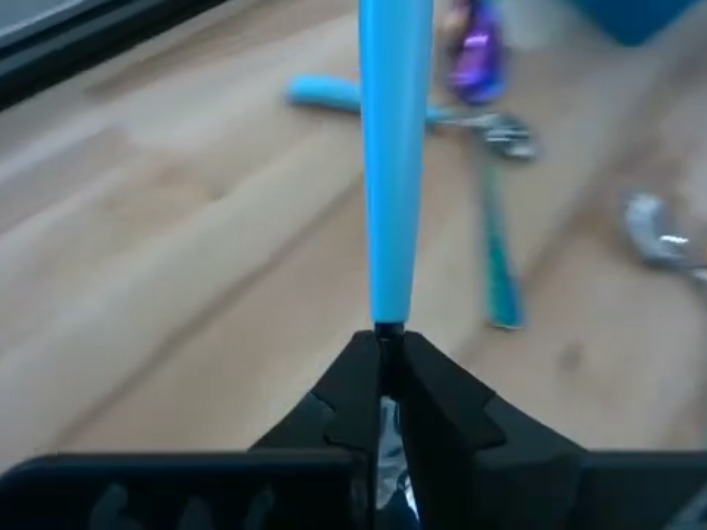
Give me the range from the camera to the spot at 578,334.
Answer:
Depth: 255 mm.
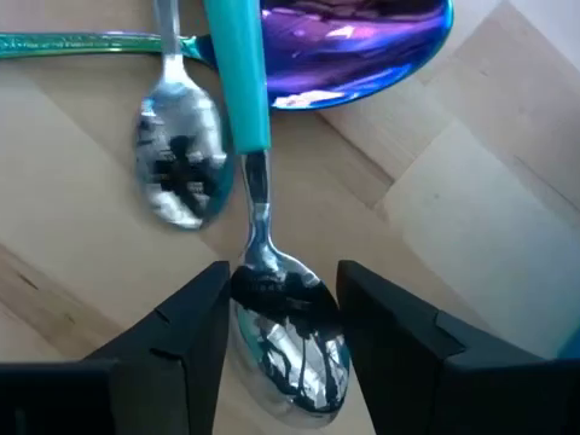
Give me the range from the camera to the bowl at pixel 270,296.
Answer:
Depth: 108 mm.
